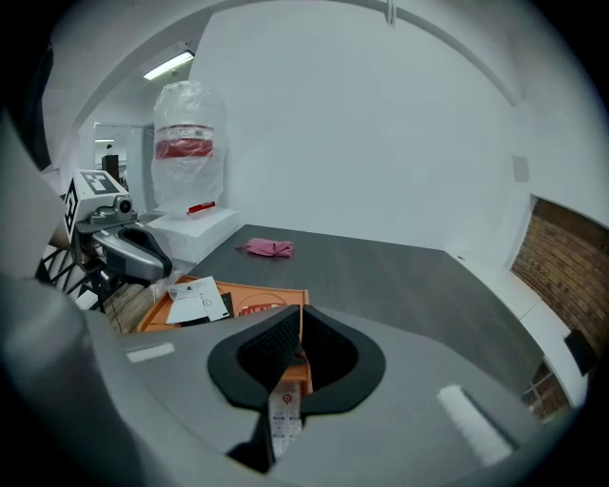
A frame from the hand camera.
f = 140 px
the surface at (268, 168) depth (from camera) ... 58 cm
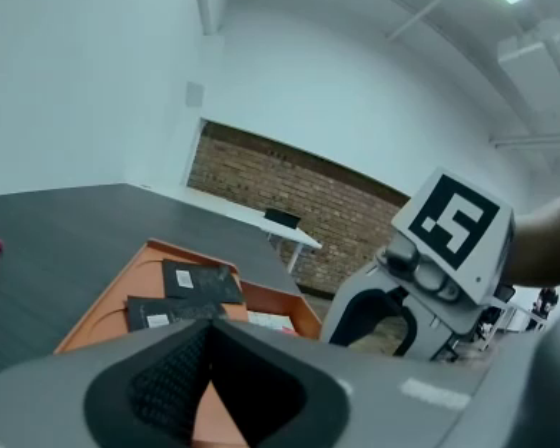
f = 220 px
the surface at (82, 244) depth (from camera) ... 28 cm
